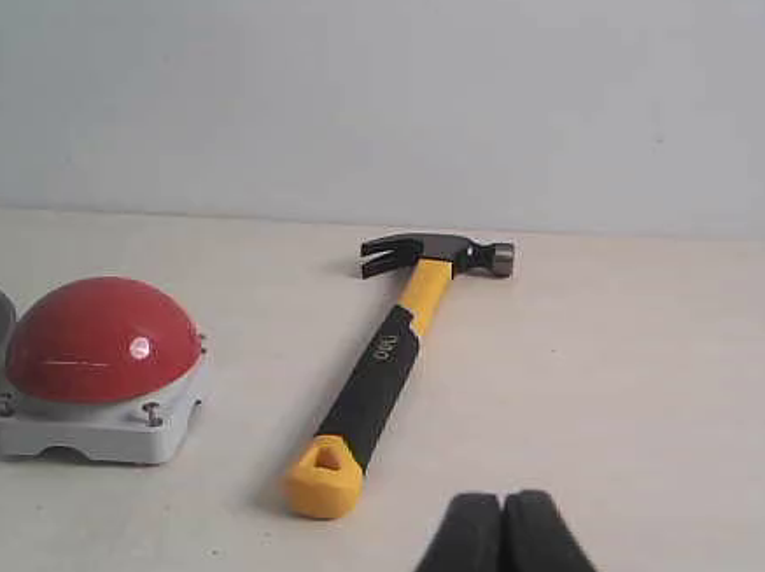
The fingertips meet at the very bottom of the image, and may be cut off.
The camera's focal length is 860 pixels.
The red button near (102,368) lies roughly 12 inches from the fingertips.
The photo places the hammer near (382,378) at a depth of 17 inches.
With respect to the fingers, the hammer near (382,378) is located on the left.
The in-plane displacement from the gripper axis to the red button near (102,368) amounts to 7 inches left and 3 inches down.
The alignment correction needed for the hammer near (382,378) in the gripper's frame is 2 inches left and 4 inches down.
